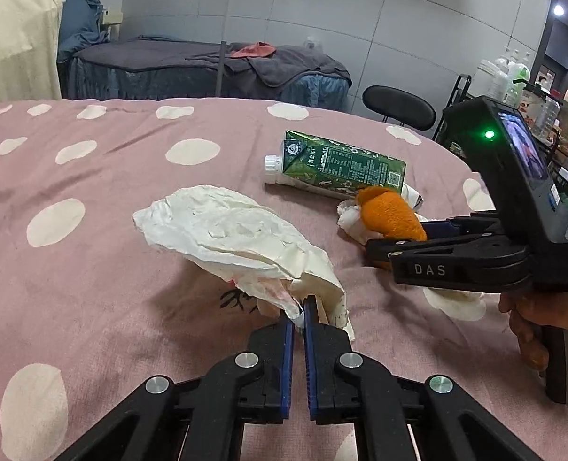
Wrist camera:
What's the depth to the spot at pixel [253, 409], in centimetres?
Around 6.6 centimetres
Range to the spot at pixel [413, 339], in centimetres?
Around 16.6 centimetres
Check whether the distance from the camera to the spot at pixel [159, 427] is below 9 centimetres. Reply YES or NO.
YES
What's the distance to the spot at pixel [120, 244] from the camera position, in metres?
Around 0.208 metres
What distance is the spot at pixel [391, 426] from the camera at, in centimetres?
Around 5.1 centimetres
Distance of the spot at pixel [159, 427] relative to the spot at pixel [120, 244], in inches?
Around 7.4 inches
